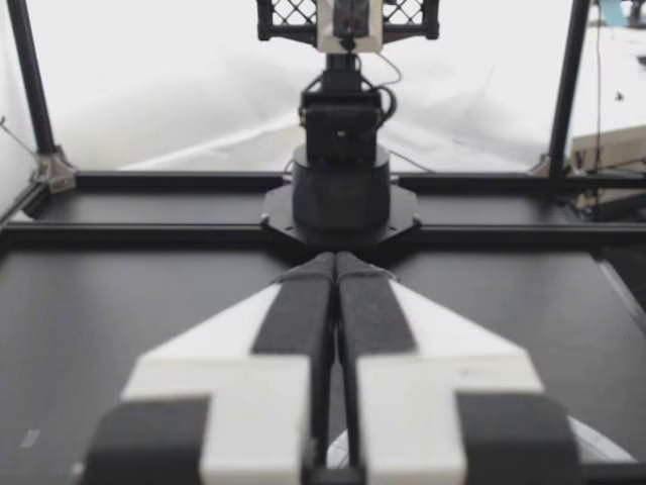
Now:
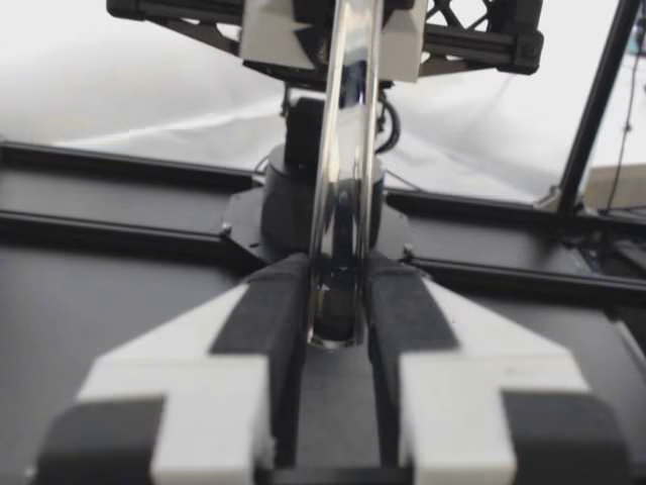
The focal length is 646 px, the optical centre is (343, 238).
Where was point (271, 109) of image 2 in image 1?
[290, 121]
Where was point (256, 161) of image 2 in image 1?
[284, 163]
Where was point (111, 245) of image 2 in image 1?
[174, 241]
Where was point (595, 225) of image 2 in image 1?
[583, 184]
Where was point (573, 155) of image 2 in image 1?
[557, 125]
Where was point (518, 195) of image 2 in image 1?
[515, 166]
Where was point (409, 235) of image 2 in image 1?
[417, 208]
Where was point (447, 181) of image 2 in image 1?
[452, 162]
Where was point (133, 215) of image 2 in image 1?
[189, 217]
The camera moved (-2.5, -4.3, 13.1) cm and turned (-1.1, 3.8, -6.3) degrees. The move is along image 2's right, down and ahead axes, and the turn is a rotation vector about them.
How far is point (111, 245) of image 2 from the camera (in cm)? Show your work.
In image 1: (174, 241)
Lens distortion: small
With the camera's turn undone = (174, 241) rotated by (1.1, -3.8, 6.3) degrees = (129, 207)
Shift in y = 207 - 245 = -38 px
Pixels from centre = 207 - 238 = -31 px
Depth = (focal length × move down - pixels from centre × move ahead) / shift = (646 × (-4.3) - (-31) × 13.1) / (-38) = (-2777.8 - (-406.1)) / (-38) = -2371.7 / (-38) = 62.4 cm
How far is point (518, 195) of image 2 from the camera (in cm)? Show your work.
In image 1: (515, 166)
Lens distortion: small
With the camera's turn undone = (515, 166) rotated by (1.1, -3.8, 6.3) degrees = (478, 171)
Shift in x = 478 - 518 = -40 px
Pixels from centre = 478 - 343 = 135 px
Depth = (focal length × move right - pixels from centre × move ahead) / shift = (646 × (-2.5) - 135 × 13.1) / (-40) = (-1615 - 1768.5) / (-40) = -3383.5 / (-40) = 84.6 cm
